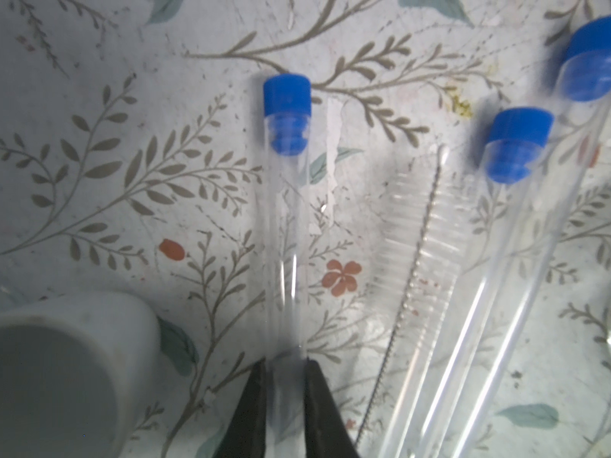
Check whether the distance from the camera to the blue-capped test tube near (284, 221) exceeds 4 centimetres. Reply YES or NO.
YES.

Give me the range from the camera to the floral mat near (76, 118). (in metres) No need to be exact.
Roughly 0.08 metres.

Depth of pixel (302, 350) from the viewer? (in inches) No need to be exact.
Roughly 4 inches.

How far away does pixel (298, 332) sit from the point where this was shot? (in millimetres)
Roughly 95 millimetres.

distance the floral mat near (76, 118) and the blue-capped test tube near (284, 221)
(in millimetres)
Roughly 79 millimetres.

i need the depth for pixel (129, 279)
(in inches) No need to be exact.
Roughly 3 inches.

